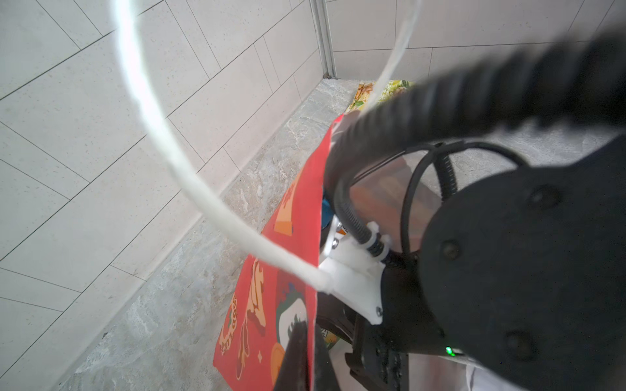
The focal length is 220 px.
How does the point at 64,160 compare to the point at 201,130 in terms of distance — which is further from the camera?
the point at 201,130

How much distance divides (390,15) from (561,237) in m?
0.752

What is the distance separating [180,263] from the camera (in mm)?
466

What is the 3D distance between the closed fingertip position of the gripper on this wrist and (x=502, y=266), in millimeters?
75

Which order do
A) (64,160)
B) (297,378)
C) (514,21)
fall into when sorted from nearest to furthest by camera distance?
(297,378) → (64,160) → (514,21)

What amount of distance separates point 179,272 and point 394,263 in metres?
0.445

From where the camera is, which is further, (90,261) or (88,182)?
(90,261)

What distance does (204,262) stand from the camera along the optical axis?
1.470 ft

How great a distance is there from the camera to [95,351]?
16.00 inches

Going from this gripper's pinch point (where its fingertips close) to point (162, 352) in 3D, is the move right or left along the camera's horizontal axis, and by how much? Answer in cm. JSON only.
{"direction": "left", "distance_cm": 23.9}

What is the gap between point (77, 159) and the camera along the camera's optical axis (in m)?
0.372

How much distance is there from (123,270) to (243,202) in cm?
29.8

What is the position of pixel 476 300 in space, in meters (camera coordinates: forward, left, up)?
(0.067, -0.054, -0.027)

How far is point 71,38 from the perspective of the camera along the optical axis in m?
0.325

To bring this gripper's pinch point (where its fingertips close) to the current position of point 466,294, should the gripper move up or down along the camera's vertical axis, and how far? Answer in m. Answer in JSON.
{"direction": "up", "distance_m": 0.025}

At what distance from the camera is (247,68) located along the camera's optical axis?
0.548 meters

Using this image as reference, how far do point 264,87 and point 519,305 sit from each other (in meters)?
0.656

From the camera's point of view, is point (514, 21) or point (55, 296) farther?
point (514, 21)

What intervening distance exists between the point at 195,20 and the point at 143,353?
59.0 cm

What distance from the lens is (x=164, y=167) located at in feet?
1.572

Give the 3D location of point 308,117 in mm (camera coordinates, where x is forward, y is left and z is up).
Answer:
(636, -14, 242)

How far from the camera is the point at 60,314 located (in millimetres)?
425

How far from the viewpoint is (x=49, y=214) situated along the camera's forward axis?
0.368m

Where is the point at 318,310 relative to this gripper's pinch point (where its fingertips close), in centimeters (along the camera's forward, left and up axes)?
(9.9, -1.4, -3.4)

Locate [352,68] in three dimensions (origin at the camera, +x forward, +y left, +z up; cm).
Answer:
(77.8, -17.6, 46.0)

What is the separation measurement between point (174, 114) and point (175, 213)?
21.3cm

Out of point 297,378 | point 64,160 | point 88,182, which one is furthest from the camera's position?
point 88,182
